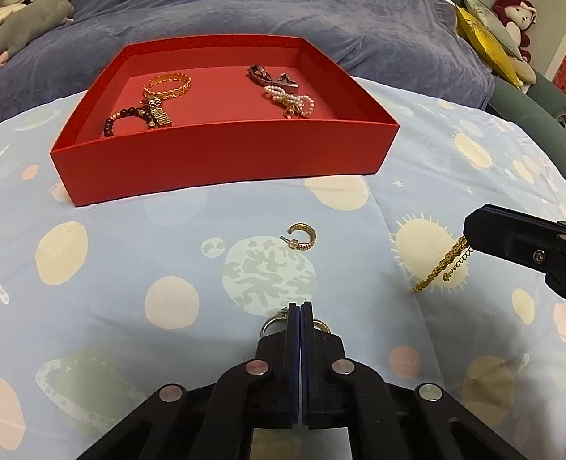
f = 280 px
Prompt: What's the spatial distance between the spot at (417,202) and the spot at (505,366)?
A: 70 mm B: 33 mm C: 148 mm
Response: C

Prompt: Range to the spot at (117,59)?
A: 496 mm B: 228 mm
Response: B

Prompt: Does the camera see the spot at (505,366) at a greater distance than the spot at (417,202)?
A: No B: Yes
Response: A

